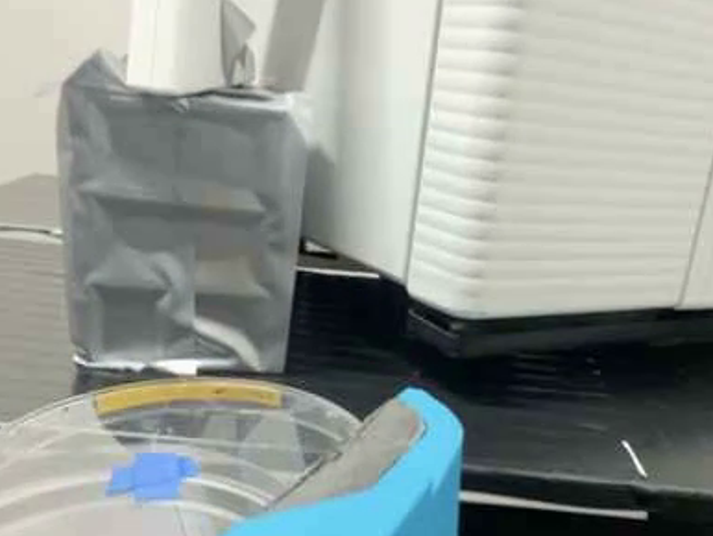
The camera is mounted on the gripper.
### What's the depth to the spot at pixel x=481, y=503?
27.4 centimeters from the camera.

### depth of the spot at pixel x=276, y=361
Close to 34.6 centimeters.

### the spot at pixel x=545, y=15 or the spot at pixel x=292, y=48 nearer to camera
The spot at pixel x=545, y=15 is nearer the lens.

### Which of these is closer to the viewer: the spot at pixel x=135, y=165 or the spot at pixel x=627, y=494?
Looks like the spot at pixel x=627, y=494.

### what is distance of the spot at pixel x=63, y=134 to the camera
It's 32.2 centimeters away.

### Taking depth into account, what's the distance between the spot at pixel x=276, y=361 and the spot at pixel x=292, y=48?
I'd say 17.3 centimeters.

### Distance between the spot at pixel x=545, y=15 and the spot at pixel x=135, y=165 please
Looks like 16.4 centimeters.

